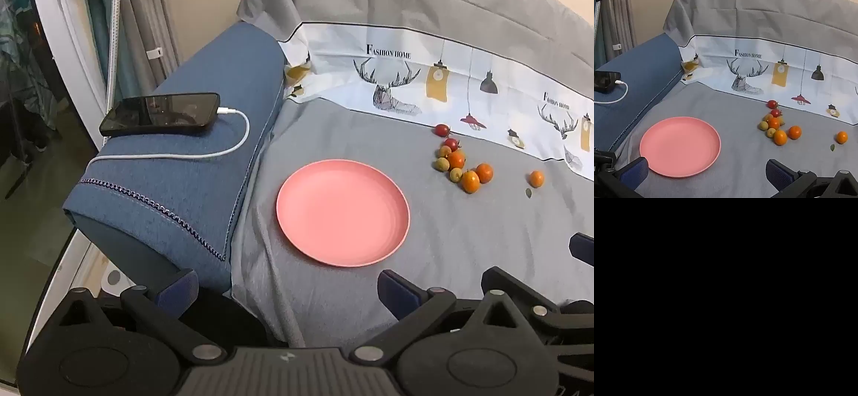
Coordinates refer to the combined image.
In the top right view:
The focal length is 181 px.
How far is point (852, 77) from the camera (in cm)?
59.0
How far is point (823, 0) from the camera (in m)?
0.524
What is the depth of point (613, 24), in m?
0.766
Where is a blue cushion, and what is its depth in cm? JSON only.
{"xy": [632, 100], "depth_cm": 46.0}
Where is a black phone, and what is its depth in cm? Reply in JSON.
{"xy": [594, 78], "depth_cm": 39.7}
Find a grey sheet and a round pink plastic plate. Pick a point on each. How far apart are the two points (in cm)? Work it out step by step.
Grey sheet: pixel (745, 184), depth ≈ 37.2 cm
Round pink plastic plate: pixel (680, 147), depth ≈ 44.7 cm
Gap in the image plane ≈ 16.9 cm
Depth gap = 44.7 - 37.2 = 7.5 cm
Distance = sqrt(gap in the image plane^2 + depth gap^2) = sqrt(16.9^2 + 7.5^2) = 18.5 cm
